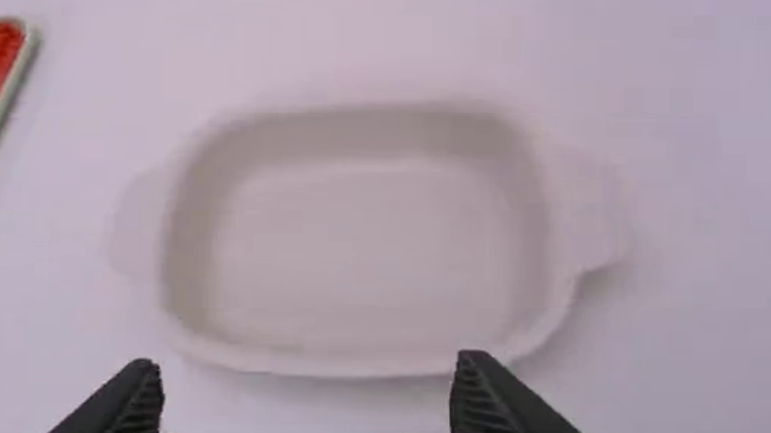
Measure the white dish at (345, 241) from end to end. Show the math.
Real size: about 23.6 cm
Edges: (114, 248), (623, 232)
Apparent size = sqrt((623 - 114)^2 + (248 - 232)^2) = 509 px
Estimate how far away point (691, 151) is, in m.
0.31
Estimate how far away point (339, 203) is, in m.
0.33
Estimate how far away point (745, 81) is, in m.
0.33
